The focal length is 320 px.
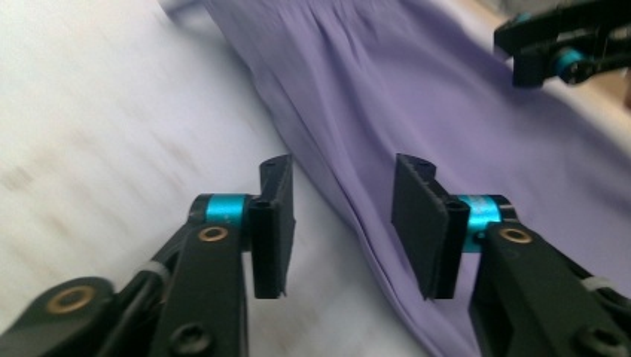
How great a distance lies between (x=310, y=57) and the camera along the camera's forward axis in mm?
171

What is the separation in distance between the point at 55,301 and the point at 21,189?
0.07m

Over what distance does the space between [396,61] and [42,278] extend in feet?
0.68

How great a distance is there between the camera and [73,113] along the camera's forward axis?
0.403 feet

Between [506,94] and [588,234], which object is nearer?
[588,234]

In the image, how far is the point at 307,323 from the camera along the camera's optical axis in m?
0.11

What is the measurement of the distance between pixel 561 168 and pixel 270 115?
201mm

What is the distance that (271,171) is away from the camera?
0.301 feet

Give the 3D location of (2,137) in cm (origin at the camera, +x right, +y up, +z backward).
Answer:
(-10.7, 1.4, -11.0)

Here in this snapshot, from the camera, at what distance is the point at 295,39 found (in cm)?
17.0

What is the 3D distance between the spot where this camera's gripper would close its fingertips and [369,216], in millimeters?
21

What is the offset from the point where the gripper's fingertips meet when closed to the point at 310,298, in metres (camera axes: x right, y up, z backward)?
(-0.012, -0.036, -0.002)

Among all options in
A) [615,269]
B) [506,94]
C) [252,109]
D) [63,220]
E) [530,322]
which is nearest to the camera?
[530,322]

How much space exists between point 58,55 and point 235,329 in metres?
0.15

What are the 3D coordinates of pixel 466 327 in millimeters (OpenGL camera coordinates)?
(52, -52, -112)

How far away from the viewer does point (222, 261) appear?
0.06 m

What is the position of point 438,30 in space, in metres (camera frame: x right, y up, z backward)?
(0.089, 0.108, -0.234)

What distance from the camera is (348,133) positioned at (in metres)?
0.16

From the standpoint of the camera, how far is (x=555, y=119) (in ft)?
0.79

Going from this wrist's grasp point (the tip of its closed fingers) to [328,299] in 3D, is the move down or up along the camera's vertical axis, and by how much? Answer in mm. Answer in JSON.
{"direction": "down", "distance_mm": 37}

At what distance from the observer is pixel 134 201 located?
4.45 inches

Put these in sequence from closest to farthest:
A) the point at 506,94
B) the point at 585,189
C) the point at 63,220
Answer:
1. the point at 63,220
2. the point at 585,189
3. the point at 506,94

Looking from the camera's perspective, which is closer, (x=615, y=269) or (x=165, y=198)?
(x=165, y=198)

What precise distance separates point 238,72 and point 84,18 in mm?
74

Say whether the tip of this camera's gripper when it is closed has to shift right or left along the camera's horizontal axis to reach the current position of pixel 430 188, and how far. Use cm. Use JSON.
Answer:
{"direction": "right", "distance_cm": 2.1}

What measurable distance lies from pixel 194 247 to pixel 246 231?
0.54 inches

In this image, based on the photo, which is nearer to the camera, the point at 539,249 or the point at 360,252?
the point at 539,249
